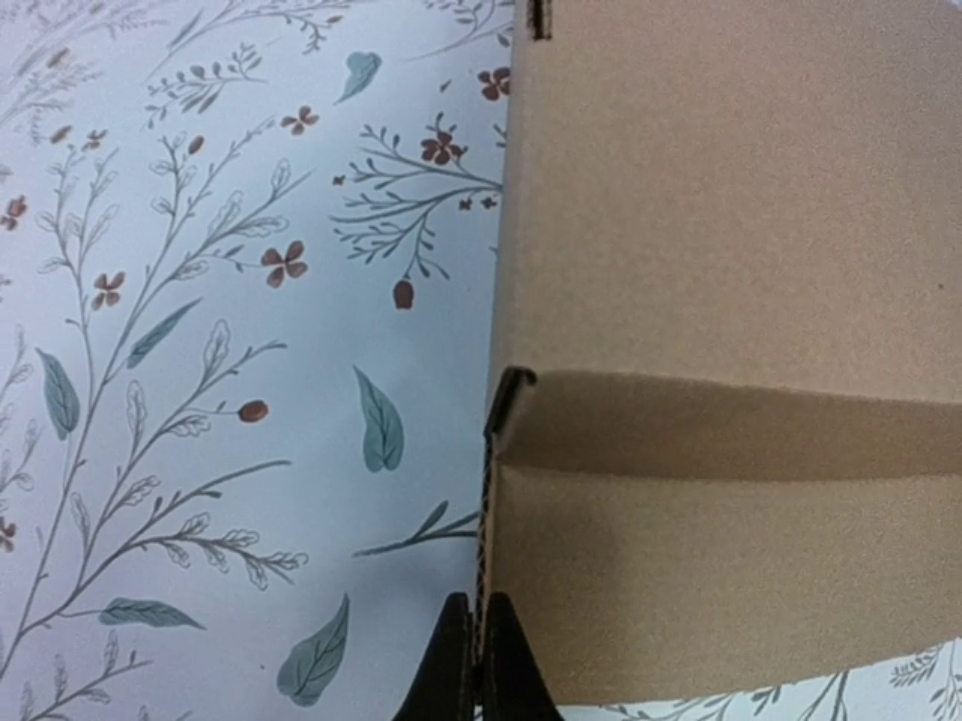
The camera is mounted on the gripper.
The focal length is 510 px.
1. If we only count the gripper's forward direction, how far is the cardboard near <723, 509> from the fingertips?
2.1 centimetres
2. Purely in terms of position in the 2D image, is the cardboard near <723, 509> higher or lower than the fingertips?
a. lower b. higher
b
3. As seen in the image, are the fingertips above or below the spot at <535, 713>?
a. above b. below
a
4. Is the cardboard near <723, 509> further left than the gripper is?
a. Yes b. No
b
